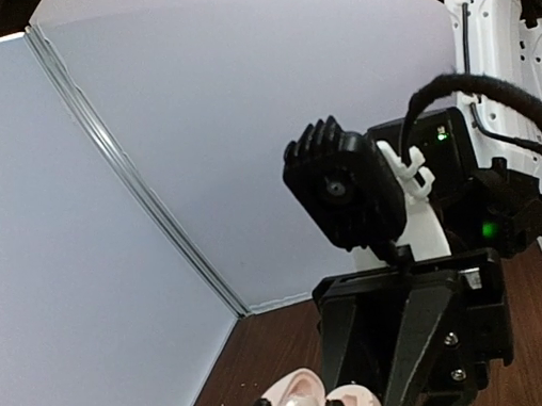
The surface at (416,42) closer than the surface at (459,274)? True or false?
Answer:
false
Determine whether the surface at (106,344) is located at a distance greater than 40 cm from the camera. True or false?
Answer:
true
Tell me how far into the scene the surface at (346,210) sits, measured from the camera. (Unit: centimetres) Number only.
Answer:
13.9
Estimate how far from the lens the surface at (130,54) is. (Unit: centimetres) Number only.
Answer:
69.0
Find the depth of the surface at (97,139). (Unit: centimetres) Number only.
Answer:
80.0
